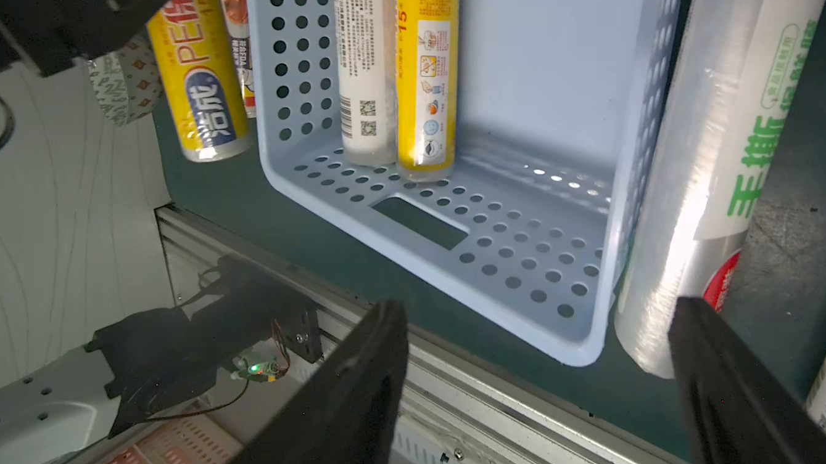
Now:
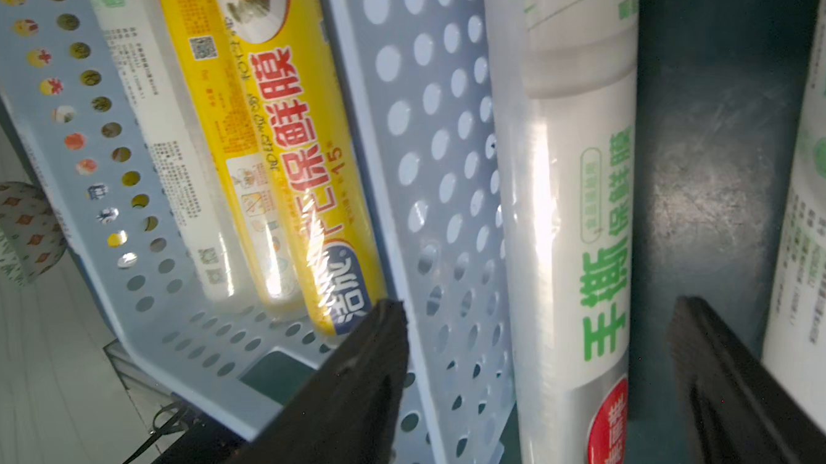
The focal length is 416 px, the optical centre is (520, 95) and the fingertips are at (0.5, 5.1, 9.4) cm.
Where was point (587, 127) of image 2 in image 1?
[798, 5]
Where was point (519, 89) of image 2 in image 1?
out of view
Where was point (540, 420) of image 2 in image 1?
[662, 263]
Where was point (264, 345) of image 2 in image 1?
[386, 190]
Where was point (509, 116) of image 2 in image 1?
out of view
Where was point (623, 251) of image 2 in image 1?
[781, 128]
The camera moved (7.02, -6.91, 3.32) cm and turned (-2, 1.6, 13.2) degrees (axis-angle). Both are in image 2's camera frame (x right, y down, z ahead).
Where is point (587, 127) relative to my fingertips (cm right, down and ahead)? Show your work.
In image 1: (798, 5)
Lens distortion: small
Corrected for the turn = (798, 5) rotated by (2, -1.6, -13.2) degrees = (755, -68)
Shift in y = -68 - 127 = -195 px
Pixels from centre = -68 - 95 = -163 px
Depth = (focal length × move down - pixels from centre × move ahead) / shift = (416 × (-6.91) - (-163) × 3.32) / (-195) = (-2874.56 - (-541.16)) / (-195) = -2333.4 / (-195) = 12.0 cm
Right of the camera = (x - centre x) × depth / focal length = (587 - 520) × 12.0 / 416 = 1.9 cm
Down from the camera = (y - centre y) × depth / focal length = (127 - 95) × 12.0 / 416 = 0.9 cm
Offset = (right, down, depth) - fingertips = (1.9, 0.9, 12.0) - (0.5, 5.1, 9.4) = (1.4, -4.2, 2.6) cm
Is that point where the fingertips would close? no
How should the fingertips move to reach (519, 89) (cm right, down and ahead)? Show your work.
In image 1: out of view, so can't triangulate
Depth by eye ≈ 12.8 cm
Right of the camera = (x - centre x) × depth / focal length = (519 - 520) × 12.8 / 416 = 0.0 cm
Down from the camera = (y - centre y) × depth / focal length = (89 - 95) × 12.8 / 416 = -0.2 cm
Offset = (right, down, depth) - fingertips = (0.0, -0.2, 12.8) - (0.5, 5.1, 9.4) = (-0.5, -5.3, 3.4) cm
Is that point where the fingertips would close? no
